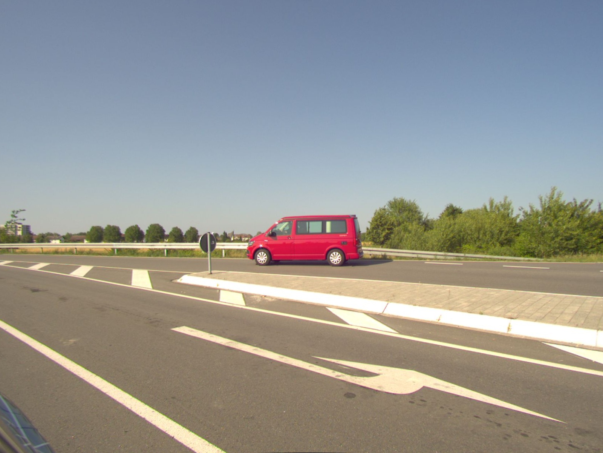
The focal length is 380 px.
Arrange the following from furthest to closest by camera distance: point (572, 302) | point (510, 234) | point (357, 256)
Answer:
point (510, 234), point (357, 256), point (572, 302)

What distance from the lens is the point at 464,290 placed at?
312 inches

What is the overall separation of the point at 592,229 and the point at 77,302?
123 feet

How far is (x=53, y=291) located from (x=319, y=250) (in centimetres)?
858

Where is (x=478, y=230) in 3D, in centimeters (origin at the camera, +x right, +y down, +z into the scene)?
(1591, 30, 3345)

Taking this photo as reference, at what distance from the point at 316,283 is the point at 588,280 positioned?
7751 mm

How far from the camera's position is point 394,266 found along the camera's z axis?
48.4ft

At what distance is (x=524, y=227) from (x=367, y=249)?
22220mm

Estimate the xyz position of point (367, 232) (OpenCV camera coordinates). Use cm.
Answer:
(250, 21, 1420)

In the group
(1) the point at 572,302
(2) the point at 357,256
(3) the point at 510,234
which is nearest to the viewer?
(1) the point at 572,302

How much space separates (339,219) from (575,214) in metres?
28.8

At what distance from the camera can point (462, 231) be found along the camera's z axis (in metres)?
34.9

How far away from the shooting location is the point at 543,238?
96.3ft

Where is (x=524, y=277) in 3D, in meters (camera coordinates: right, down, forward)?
(6.66, 1.47, 11.11)

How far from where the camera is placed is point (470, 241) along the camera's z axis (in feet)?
112

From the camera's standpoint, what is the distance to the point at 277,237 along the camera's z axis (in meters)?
15.0

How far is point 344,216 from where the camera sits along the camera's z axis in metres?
14.6

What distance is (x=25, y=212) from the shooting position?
126 ft

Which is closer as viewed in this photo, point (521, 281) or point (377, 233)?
point (521, 281)

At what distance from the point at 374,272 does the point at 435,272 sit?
208 centimetres

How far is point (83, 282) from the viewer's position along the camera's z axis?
11.7 m

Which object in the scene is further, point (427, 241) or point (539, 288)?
point (427, 241)
